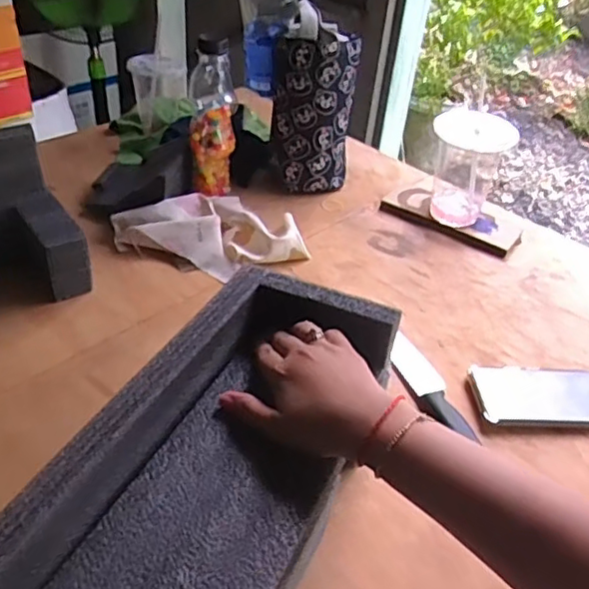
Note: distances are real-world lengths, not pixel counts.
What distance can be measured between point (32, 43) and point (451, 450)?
1902mm

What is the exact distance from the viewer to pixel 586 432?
0.635m

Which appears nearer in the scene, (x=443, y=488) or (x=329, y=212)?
(x=443, y=488)

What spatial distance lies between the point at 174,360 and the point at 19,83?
1076 millimetres

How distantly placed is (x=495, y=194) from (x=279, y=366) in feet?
8.138

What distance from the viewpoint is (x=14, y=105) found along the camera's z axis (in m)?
1.306

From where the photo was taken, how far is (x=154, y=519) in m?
0.412

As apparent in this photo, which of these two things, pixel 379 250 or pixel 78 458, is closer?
pixel 78 458

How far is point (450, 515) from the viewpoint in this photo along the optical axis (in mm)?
393

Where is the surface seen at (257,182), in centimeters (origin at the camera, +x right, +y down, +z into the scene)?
(-5.9, -17.8, 98.3)

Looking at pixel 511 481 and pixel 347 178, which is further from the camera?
pixel 347 178

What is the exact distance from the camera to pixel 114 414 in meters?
0.418

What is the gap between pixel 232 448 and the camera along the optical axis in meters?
0.459

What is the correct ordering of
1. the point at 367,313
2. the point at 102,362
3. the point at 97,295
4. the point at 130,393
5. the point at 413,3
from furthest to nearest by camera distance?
the point at 413,3
the point at 97,295
the point at 102,362
the point at 367,313
the point at 130,393

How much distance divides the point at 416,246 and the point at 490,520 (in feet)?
1.797

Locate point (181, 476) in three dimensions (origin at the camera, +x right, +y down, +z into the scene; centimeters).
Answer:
(-8.0, 12.9, 43.9)

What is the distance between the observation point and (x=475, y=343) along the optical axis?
736mm

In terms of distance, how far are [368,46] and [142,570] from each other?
130.6 centimetres

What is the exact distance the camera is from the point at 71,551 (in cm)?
39.2

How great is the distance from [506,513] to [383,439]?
0.086m

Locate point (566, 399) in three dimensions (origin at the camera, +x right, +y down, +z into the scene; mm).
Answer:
(280, 108, 638)

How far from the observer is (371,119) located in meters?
1.523

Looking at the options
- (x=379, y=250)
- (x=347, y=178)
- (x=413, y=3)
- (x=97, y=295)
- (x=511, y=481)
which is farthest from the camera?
(x=413, y=3)
